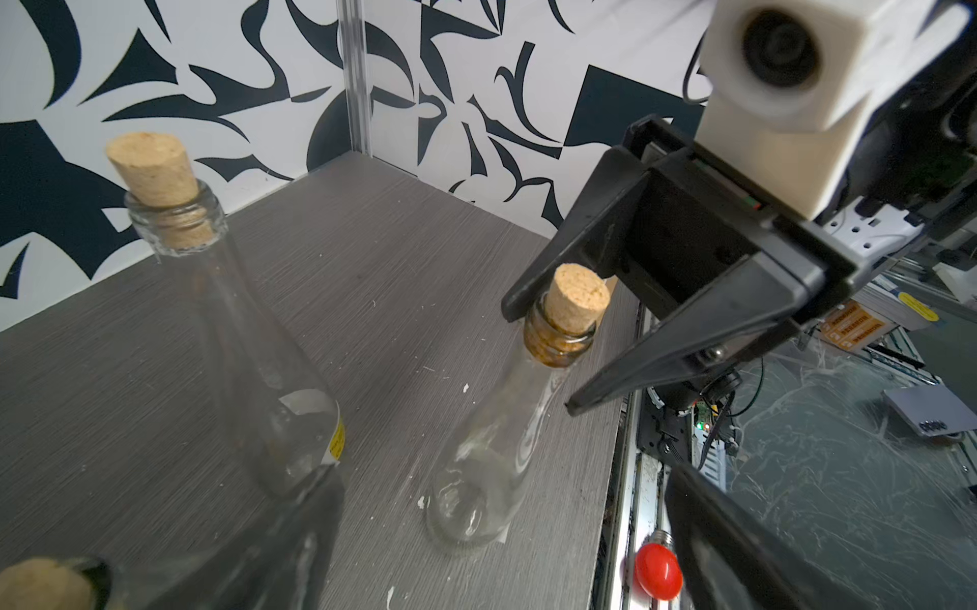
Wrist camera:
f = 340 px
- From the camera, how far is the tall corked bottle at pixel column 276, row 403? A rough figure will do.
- It's roughly 22 centimetres from the lens.
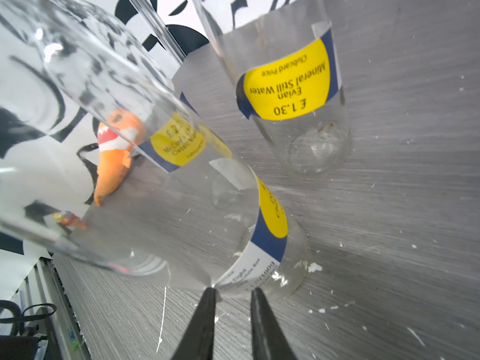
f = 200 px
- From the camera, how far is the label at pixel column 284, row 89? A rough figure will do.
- It's roughly 12 centimetres from the lens.
